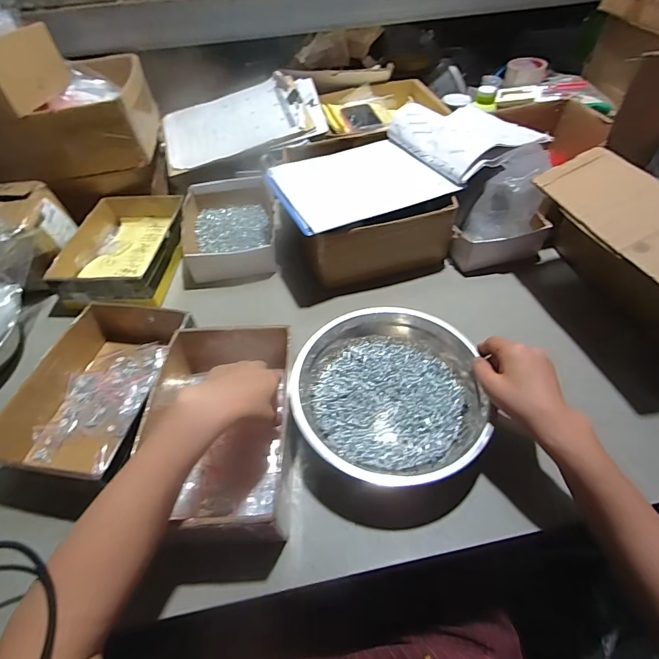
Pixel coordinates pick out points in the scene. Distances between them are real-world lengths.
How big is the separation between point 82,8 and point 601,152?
959mm

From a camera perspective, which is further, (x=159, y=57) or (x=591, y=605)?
(x=159, y=57)

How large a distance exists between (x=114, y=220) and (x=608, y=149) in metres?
0.89

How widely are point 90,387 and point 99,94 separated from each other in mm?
601

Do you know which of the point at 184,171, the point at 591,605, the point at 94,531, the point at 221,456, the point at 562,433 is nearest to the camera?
the point at 94,531

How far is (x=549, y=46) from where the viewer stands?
114.3cm

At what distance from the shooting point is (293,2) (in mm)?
782

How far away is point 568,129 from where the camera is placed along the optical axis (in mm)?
838

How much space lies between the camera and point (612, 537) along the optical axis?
362 millimetres

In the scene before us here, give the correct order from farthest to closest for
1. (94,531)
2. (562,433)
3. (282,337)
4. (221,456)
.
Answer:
(282,337) → (221,456) → (562,433) → (94,531)

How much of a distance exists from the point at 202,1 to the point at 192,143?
269 mm

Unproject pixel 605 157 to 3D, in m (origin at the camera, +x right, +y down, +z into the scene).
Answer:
(0.406, -0.253, 0.553)

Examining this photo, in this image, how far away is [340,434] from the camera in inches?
18.95

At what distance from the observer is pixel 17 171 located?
707mm

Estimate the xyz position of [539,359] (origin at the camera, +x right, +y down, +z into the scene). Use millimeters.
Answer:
(228, 33, 409)

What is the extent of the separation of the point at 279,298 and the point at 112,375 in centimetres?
29.1

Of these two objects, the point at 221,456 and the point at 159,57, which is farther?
the point at 159,57

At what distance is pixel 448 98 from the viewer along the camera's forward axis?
86.6 cm

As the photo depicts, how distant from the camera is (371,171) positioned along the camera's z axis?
701 mm

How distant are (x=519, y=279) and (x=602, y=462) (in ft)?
1.22

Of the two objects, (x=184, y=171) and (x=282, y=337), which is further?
(x=184, y=171)

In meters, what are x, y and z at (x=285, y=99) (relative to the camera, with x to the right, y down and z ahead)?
(-0.097, -0.512, 0.836)

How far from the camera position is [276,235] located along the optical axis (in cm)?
66.9
